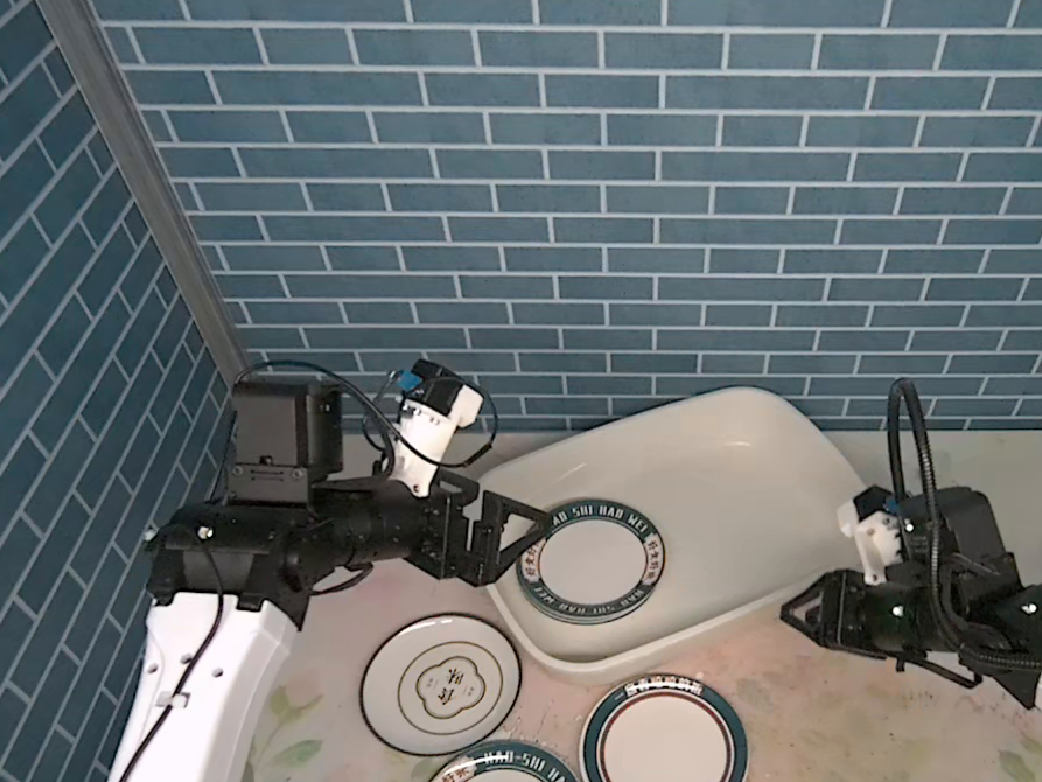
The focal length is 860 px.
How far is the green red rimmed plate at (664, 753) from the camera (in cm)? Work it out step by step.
Edges: (577, 753), (750, 753)
Actual size ≈ 18.6 cm
Size in the image = 750 - 577 = 173 px
Distance from the camera = focal length · actual size / size in the image = 860 · 18.6 / 173 = 92.5 cm
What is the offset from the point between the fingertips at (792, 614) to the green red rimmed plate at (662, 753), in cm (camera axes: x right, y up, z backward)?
-12.2, -16.3, -11.3
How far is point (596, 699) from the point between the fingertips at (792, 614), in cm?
26.7
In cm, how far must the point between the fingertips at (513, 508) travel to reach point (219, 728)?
30.9
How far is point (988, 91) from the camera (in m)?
0.90
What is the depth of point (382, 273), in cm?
106.8
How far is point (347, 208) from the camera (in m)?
0.99
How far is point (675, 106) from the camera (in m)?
0.91
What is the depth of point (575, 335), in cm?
114.1
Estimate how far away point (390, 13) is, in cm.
83.8
